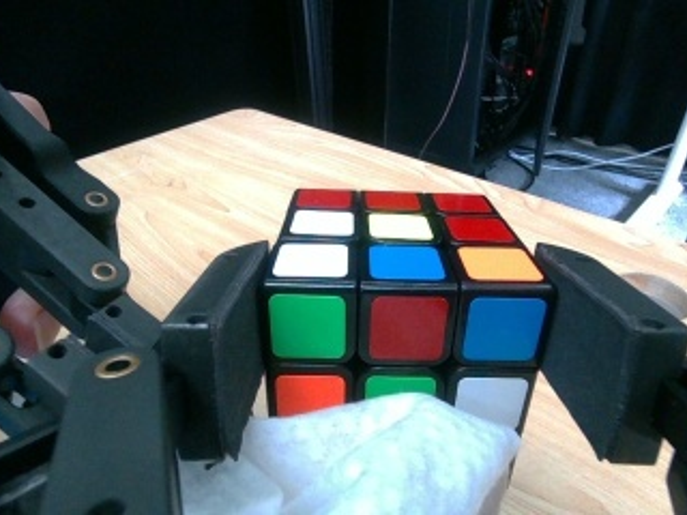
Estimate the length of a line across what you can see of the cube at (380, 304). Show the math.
Real size ≈ 4.9 cm
Edges: (262, 296), (551, 316)
Size in the image = sqrt((551 - 262)^2 + (316 - 296)^2) = 290 px
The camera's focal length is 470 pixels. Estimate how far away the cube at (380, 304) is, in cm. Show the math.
Distance from the camera = focal length * real size / size in the image = 470 * 4.9 / 290 = 7.9 cm
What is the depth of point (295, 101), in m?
1.479
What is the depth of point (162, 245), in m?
0.377
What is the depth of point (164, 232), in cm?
39.3
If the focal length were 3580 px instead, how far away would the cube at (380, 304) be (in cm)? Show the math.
Distance from the camera = focal length * real size / size in the image = 3580 * 4.9 / 290 = 60.5 cm
